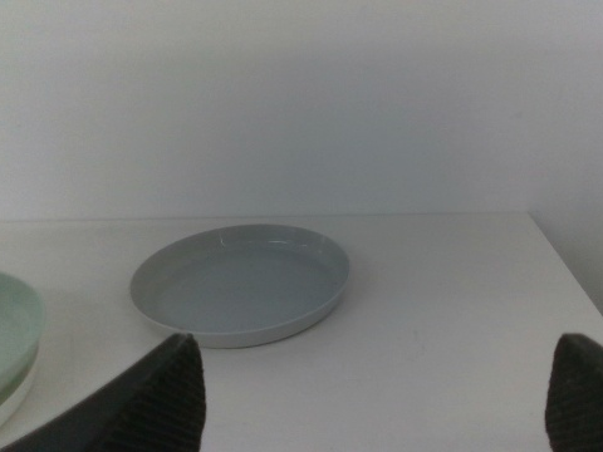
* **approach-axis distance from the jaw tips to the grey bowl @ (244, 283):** 0.362 meters
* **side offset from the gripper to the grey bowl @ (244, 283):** left by 0.098 meters
